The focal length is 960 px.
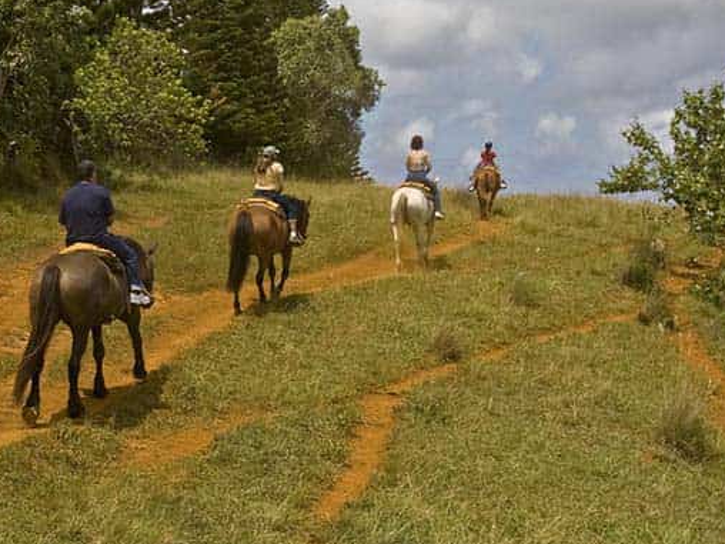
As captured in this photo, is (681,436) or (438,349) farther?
(438,349)

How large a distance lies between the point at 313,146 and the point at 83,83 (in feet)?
111

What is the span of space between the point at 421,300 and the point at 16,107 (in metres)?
14.9

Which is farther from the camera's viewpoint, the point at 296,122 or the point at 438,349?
the point at 296,122

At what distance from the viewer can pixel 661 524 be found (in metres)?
10.7

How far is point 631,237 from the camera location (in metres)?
26.5

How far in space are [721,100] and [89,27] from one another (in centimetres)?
1824

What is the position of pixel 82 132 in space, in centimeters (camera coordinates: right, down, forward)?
(-880, -442, 3003)

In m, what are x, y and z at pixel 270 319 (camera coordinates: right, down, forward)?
(-1.61, 0.81, 16.84)

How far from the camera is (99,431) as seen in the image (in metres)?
11.4

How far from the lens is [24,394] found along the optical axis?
12.2 meters

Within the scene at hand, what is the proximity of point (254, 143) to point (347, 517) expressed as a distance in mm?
42154

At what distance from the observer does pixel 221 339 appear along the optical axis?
614 inches

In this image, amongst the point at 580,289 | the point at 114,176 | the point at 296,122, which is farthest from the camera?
the point at 296,122

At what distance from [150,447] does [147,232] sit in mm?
12770

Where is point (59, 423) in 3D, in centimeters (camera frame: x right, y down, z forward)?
(-366, 181, 1174)

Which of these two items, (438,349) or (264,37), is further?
(264,37)

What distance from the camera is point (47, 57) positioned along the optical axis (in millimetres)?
27124

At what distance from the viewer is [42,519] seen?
900 centimetres

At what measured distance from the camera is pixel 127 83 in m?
31.2

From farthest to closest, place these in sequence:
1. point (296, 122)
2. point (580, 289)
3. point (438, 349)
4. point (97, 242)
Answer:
point (296, 122) > point (580, 289) > point (438, 349) > point (97, 242)

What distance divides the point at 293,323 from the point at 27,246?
7.92 meters

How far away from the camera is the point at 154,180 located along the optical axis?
100ft
